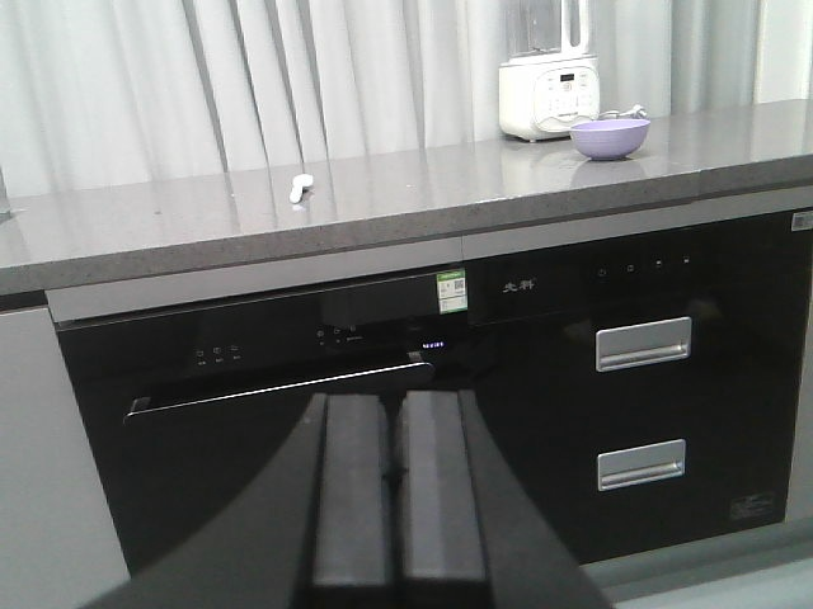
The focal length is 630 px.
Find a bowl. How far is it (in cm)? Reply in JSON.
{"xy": [609, 138], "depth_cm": 106.4}
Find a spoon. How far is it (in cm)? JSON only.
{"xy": [301, 189], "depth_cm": 110.3}
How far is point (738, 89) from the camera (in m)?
1.60
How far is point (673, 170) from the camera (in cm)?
98.3
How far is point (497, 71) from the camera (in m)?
1.48
